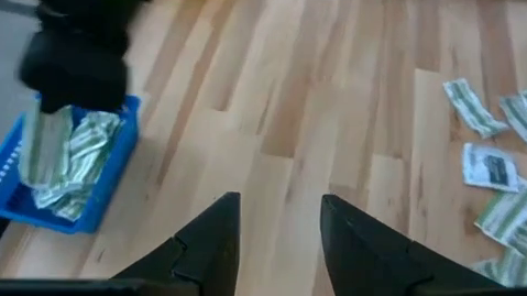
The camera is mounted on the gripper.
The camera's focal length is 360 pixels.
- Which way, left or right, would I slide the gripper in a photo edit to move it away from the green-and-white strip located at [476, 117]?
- left
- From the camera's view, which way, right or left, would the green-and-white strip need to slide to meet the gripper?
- left
